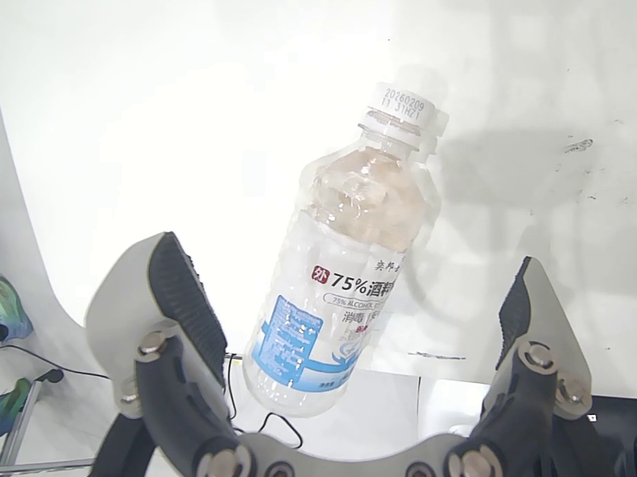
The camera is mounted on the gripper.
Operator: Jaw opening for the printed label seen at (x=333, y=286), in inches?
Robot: 2.1
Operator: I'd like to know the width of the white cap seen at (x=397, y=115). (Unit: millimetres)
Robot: 27
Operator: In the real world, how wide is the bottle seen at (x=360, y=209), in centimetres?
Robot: 5.6
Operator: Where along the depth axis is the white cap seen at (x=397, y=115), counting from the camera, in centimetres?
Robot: 14.0
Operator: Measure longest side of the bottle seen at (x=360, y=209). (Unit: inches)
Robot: 6.6
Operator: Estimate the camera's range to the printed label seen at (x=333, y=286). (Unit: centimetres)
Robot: 15.1
